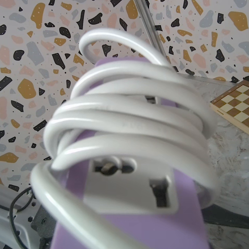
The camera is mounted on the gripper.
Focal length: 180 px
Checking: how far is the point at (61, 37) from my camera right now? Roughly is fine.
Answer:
The point at (61, 37) sits about 63 centimeters away.
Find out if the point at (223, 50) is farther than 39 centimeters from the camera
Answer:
Yep
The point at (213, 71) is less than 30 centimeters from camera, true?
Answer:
Nope
